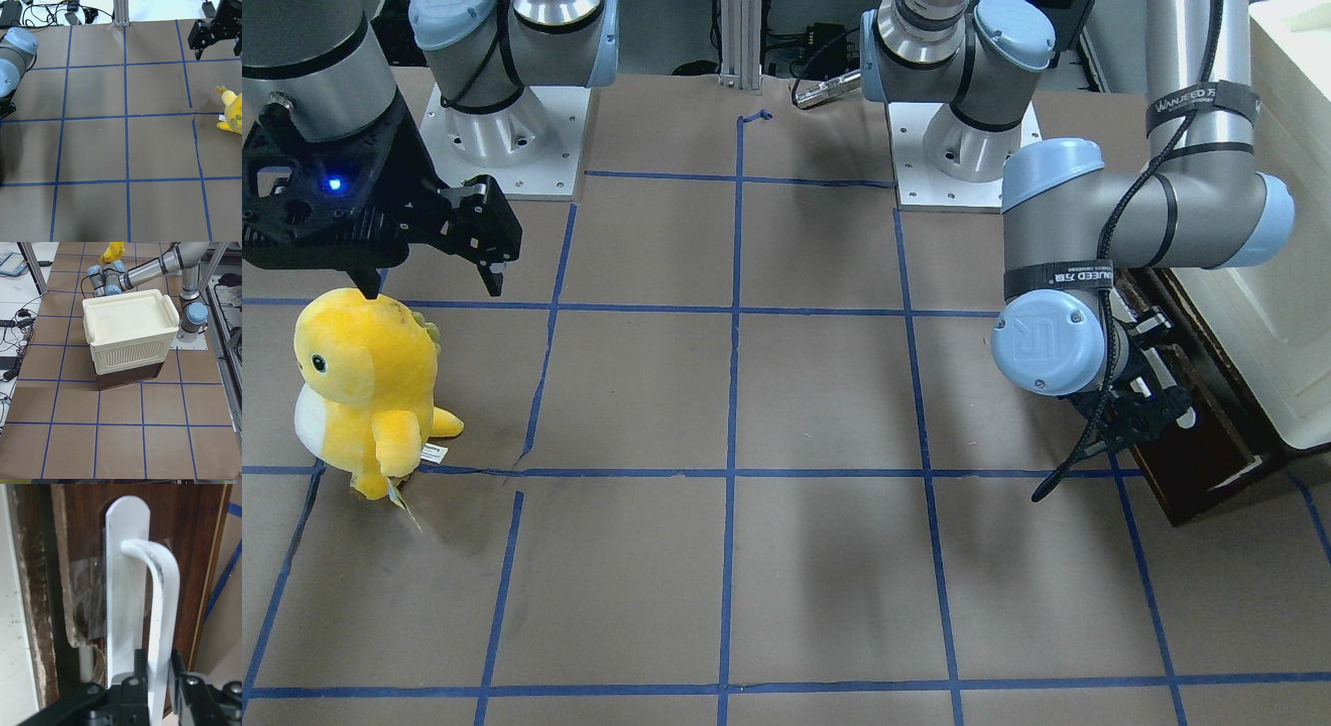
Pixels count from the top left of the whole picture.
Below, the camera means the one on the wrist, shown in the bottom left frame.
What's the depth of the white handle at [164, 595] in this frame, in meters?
Roughly 0.117 metres
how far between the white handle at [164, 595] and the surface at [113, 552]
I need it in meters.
Roughly 0.036 metres
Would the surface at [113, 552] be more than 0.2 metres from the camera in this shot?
Nope
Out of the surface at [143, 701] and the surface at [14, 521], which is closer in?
The surface at [143, 701]
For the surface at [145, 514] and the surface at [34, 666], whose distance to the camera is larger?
The surface at [34, 666]
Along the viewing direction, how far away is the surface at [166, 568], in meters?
Roughly 0.115 metres
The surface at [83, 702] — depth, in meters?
Roughly 0.099 metres
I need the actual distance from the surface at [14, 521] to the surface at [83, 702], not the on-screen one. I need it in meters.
Roughly 0.090 metres
